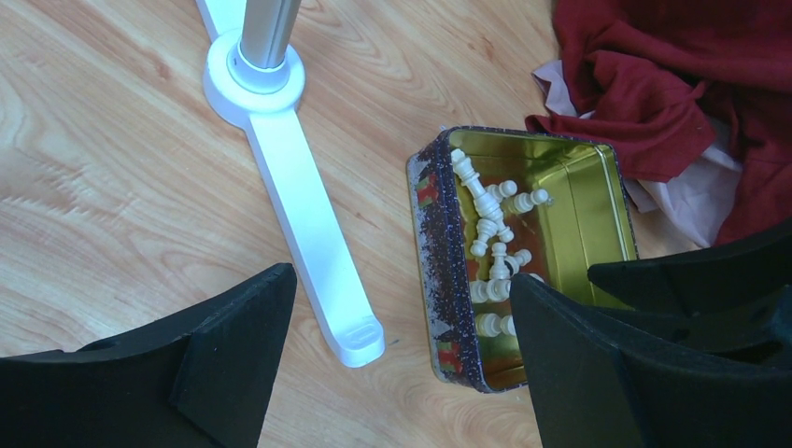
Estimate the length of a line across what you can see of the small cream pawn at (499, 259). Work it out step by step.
Actual size ≈ 2.7 cm
Edges: (499, 243), (499, 279)
Size in pixels = 279 − 243 = 36 px
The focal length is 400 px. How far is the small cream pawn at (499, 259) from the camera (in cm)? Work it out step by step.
Depth = focal length × actual size ÷ size in pixels = 400 × 2.7 ÷ 36 = 30.0 cm
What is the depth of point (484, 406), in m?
0.291
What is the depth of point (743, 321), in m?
0.139
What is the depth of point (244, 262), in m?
0.240
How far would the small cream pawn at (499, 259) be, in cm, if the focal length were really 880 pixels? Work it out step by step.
Depth = focal length × actual size ÷ size in pixels = 880 × 2.7 ÷ 36 = 66.0 cm
